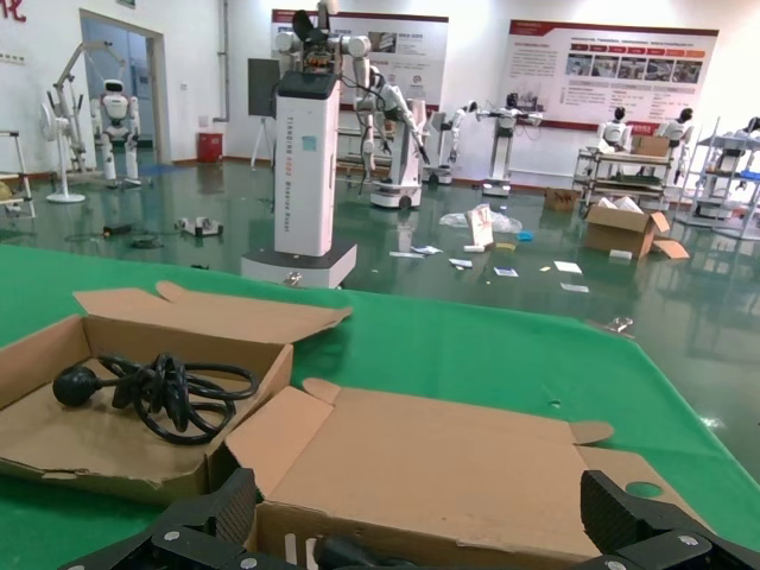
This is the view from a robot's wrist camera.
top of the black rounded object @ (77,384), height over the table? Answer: 32 millimeters
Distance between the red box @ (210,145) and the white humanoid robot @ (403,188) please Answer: 3104 millimeters
